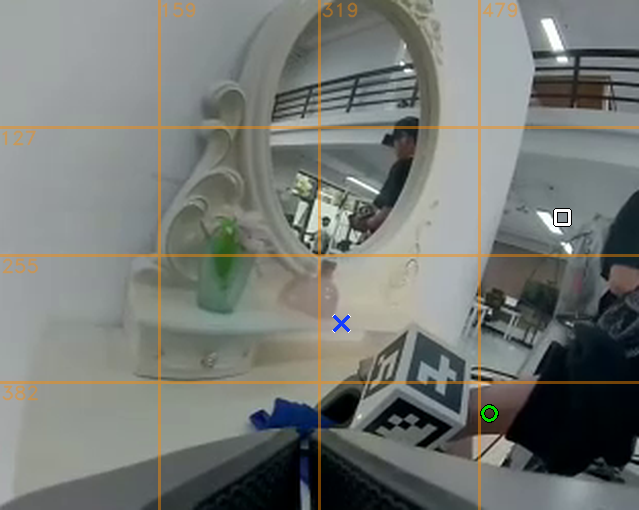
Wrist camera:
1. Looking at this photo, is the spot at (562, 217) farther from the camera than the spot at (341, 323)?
Yes.
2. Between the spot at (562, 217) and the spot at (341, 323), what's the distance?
Approx. 493 centimetres.
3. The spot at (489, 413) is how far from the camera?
Approx. 23 centimetres.
